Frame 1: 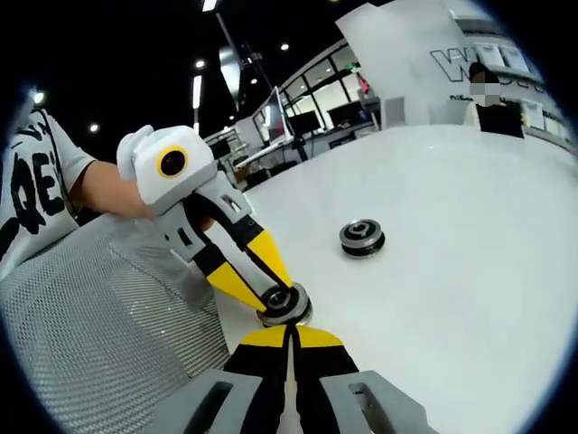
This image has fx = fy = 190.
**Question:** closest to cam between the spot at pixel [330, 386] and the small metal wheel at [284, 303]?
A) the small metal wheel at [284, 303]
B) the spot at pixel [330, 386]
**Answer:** B

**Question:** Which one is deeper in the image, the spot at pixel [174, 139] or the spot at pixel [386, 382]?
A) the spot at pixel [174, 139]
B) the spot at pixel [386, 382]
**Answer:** A

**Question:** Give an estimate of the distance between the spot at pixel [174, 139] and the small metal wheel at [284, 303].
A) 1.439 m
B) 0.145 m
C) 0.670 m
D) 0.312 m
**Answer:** B

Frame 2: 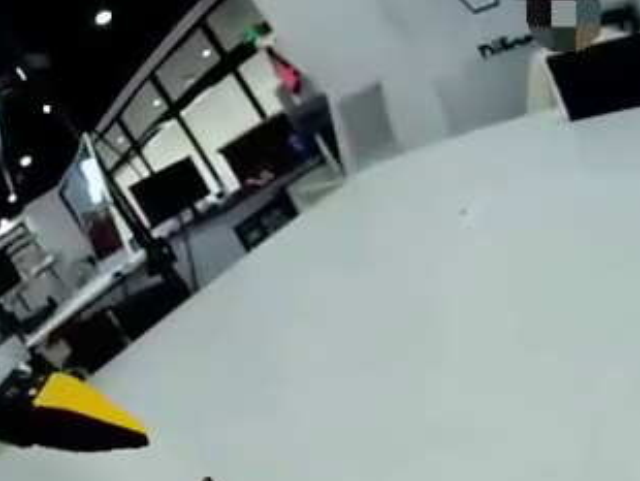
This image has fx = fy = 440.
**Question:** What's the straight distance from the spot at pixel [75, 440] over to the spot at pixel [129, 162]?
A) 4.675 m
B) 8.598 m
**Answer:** A

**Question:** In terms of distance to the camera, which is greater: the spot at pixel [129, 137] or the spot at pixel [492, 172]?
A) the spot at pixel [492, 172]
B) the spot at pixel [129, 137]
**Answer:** B

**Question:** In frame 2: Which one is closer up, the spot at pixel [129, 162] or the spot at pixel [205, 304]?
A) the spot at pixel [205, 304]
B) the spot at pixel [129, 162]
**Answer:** A

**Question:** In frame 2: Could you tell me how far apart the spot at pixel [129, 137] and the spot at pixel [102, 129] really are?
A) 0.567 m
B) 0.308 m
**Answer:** B

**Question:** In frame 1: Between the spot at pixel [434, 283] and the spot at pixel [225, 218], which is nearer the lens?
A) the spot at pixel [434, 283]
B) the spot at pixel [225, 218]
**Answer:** A

